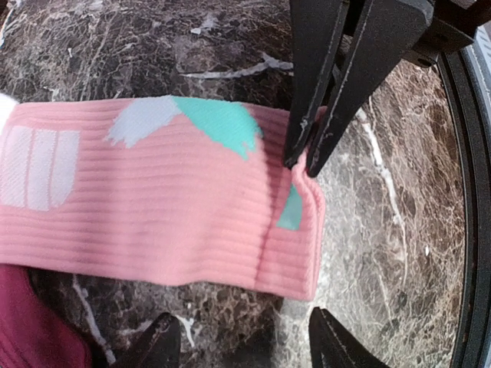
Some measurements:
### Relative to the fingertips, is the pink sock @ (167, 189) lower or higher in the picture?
Higher.

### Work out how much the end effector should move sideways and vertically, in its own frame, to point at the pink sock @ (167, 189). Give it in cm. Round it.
3 cm to the left / 4 cm up.

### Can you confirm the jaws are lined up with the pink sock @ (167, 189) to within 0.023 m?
no

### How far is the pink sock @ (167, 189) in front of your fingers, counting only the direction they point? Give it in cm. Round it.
Approx. 3 cm.

